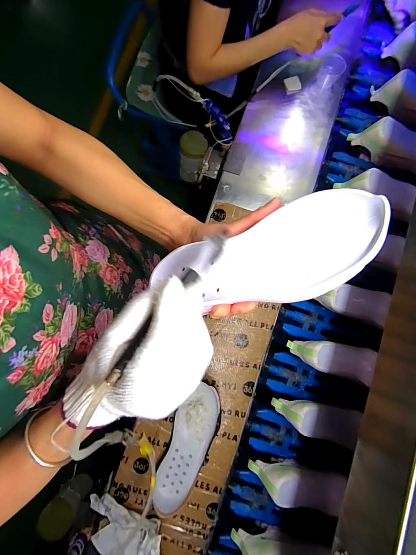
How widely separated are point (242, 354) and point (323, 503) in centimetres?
33.0

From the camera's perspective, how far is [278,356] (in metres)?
0.621

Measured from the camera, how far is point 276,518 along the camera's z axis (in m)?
0.572

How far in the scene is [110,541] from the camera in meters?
0.515

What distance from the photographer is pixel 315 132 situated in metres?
0.658

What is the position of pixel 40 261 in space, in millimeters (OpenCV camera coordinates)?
(-137, -13, 210)

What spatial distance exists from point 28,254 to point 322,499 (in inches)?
26.96

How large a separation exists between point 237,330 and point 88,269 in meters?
0.363

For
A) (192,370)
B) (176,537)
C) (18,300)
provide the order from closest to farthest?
(18,300)
(192,370)
(176,537)

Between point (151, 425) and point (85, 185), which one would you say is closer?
point (85, 185)

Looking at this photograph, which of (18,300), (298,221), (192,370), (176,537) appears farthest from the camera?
(176,537)

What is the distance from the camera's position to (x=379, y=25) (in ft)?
2.250

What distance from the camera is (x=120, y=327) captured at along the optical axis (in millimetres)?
208

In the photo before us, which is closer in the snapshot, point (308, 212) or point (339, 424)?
point (308, 212)

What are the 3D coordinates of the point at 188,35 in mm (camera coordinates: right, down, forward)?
(-41, -517, 550)

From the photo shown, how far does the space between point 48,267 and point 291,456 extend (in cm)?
65.0

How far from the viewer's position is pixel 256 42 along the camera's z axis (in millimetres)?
571

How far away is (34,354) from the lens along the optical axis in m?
0.212

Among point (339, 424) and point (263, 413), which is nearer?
point (339, 424)

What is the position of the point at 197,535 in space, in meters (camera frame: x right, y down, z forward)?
(-0.022, 0.533, 0.532)

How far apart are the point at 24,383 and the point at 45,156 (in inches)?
9.73

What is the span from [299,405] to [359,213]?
1.522 feet

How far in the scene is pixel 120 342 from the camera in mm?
204
